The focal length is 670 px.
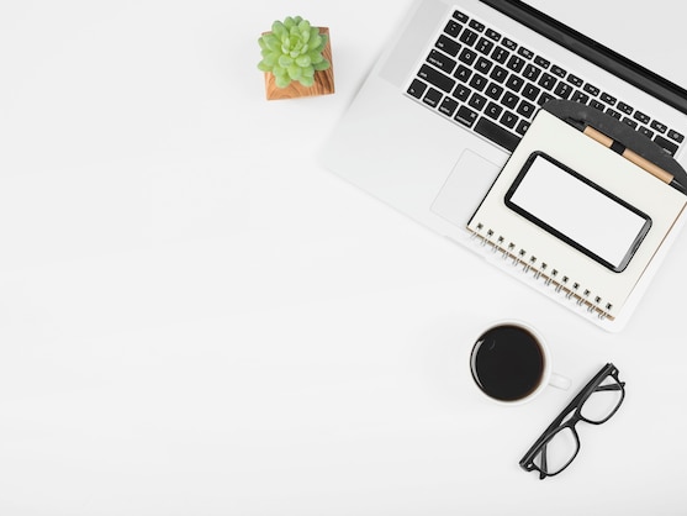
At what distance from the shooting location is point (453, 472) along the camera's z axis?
2.98 feet

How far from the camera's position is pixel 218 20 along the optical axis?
2.96ft

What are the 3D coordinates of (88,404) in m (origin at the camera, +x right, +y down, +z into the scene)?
(-0.35, 0.20, 0.91)

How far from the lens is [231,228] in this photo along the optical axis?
0.90 m

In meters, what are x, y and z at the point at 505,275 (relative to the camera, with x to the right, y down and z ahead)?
(0.22, 0.02, 0.90)

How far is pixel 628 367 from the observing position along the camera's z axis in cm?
91

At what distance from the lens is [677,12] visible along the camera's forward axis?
0.89 meters

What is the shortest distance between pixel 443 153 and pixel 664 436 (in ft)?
1.59

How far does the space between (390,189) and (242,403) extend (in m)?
0.35

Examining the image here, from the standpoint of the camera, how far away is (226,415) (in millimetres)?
904

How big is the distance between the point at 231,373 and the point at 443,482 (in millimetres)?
322

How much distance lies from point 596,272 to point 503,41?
32 centimetres

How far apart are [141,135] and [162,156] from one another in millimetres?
40

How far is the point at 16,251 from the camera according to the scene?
90 centimetres

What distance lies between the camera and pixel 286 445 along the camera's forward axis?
2.97 feet

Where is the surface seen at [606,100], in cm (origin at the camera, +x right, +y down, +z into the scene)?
(34, -20, 87)

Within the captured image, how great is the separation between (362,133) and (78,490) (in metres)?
0.62

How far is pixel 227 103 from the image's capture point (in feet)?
2.95
